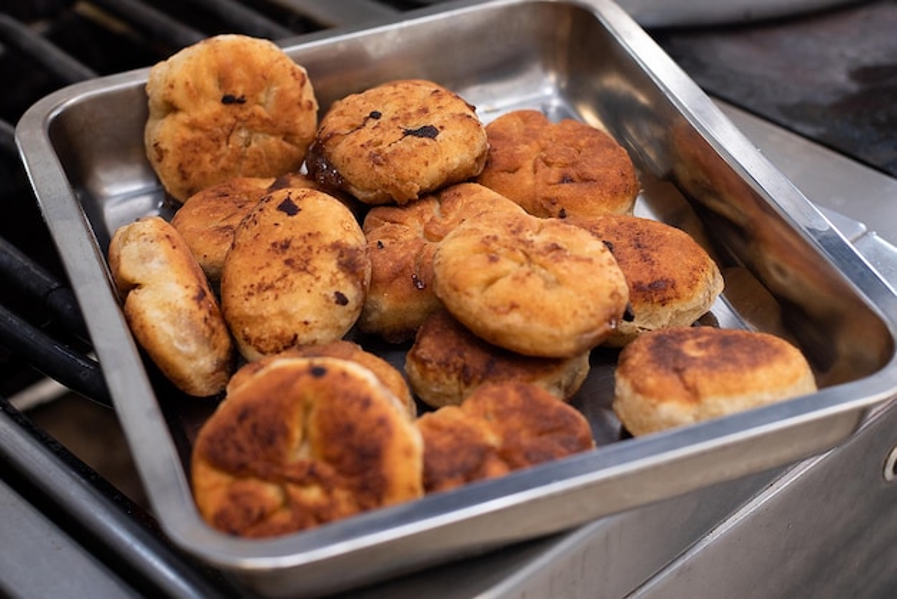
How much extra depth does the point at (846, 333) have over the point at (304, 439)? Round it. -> 0.09 meters
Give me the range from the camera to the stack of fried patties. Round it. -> 0.64 meters
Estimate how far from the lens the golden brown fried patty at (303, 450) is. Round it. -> 0.53 meters
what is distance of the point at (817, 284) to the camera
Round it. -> 0.63 meters
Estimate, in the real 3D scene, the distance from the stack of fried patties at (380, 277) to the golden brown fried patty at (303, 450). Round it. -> 0.13 meters
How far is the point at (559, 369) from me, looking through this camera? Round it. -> 0.59 meters
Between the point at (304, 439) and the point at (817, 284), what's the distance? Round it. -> 0.24 meters
